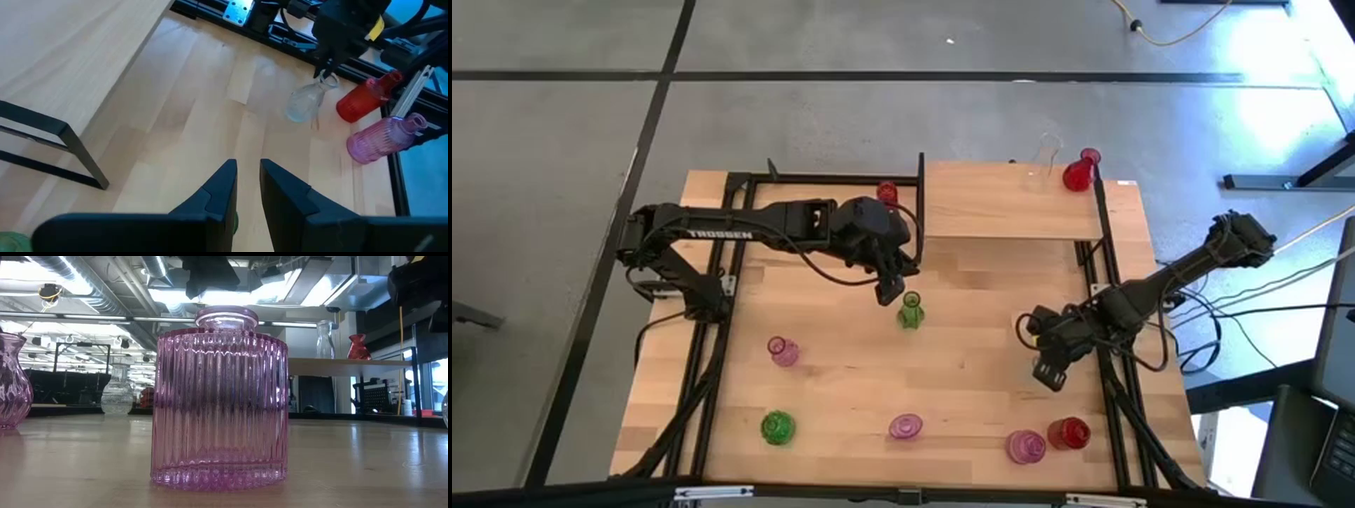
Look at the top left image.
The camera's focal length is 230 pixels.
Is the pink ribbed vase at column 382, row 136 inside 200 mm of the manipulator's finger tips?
No.
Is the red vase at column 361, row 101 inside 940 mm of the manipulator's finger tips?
Yes.
